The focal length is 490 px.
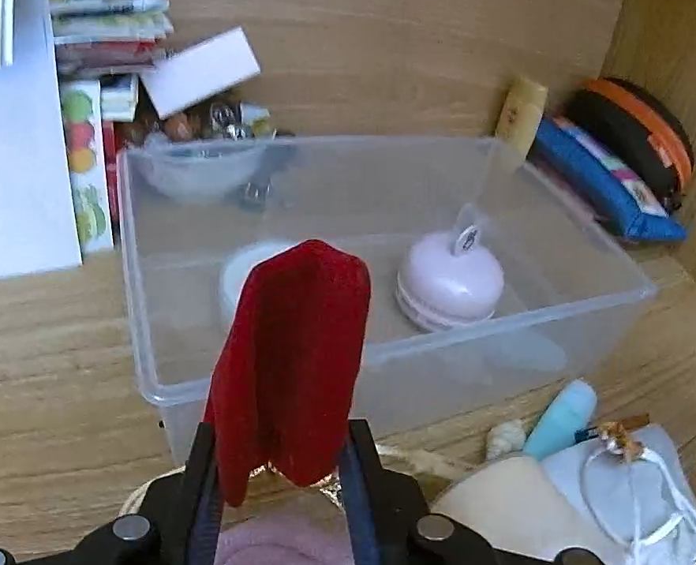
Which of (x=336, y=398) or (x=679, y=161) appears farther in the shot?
(x=679, y=161)

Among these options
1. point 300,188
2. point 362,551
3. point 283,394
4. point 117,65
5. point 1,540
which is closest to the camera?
point 362,551

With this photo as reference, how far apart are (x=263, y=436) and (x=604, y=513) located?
147 millimetres

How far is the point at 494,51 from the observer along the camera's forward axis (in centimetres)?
43.5

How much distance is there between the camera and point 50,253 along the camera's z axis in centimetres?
25.2

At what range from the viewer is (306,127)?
1.353 ft

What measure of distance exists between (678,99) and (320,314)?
0.527 metres

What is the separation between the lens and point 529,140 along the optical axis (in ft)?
1.498

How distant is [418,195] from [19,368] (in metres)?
0.273

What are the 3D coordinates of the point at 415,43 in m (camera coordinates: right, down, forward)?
(0.066, -0.216, 0.400)

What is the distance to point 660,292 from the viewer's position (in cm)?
38.9

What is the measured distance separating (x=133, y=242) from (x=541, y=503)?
7.25 inches

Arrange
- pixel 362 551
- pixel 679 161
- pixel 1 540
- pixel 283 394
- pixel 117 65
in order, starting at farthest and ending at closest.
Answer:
pixel 679 161
pixel 117 65
pixel 1 540
pixel 283 394
pixel 362 551

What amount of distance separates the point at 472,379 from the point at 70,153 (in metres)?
0.241

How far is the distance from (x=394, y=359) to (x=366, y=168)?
167mm

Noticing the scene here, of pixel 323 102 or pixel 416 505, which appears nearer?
pixel 416 505

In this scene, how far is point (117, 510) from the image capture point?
0.542 ft

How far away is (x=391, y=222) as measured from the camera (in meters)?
0.343

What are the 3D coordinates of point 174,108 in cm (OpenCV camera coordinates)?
(-10.7, -11.2, 28.0)

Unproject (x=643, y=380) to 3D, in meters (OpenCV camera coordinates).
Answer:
(0.212, 0.064, 0.293)

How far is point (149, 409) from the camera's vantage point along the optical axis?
8.08 inches

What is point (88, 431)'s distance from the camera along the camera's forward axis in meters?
0.188

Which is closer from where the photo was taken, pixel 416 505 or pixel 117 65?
pixel 416 505
